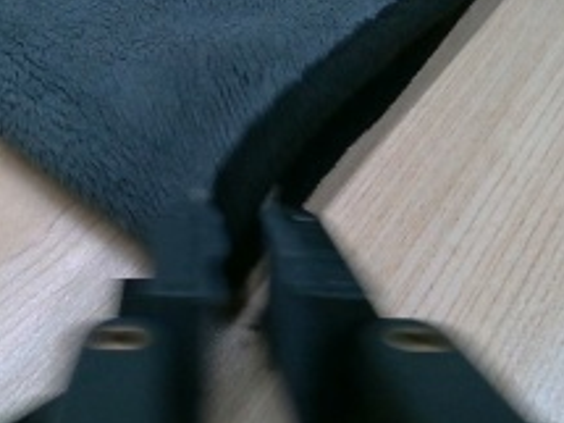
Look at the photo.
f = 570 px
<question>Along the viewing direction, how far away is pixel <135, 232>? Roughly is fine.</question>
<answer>10 centimetres.</answer>
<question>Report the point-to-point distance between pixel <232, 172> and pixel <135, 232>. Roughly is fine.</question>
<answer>2 centimetres.</answer>
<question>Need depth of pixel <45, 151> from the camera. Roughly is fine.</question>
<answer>11 centimetres.</answer>
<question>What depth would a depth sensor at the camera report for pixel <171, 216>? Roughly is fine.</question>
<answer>10 centimetres.</answer>
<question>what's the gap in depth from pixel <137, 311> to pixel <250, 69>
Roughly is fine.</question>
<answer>5 centimetres.</answer>
